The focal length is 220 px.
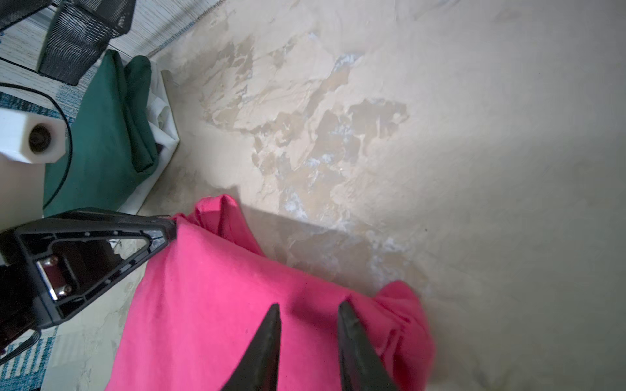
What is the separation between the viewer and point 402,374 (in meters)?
0.093

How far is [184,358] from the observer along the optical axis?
0.163m

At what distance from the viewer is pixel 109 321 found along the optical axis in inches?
11.95

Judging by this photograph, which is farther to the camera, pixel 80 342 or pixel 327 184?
pixel 80 342

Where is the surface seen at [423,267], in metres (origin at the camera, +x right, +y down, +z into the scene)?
(0.054, 0.032, 0.103)

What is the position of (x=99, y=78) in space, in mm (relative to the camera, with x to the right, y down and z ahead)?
(-290, -149, 301)

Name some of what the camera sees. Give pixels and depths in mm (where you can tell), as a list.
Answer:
- cloth [219,305]
- dark green t-shirt [102,135]: 276 mm

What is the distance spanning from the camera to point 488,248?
0.300 ft

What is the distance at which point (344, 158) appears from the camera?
13.9 centimetres

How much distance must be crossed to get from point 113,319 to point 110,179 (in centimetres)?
18.4

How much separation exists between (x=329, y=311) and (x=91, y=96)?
420 mm

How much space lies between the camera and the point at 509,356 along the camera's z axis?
0.082m

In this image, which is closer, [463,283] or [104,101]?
[463,283]

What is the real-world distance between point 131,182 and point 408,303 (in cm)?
29.7

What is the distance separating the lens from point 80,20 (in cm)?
22.1

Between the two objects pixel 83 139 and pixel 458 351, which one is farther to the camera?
pixel 83 139

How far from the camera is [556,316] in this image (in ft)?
0.254

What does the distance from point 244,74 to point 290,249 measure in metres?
0.178
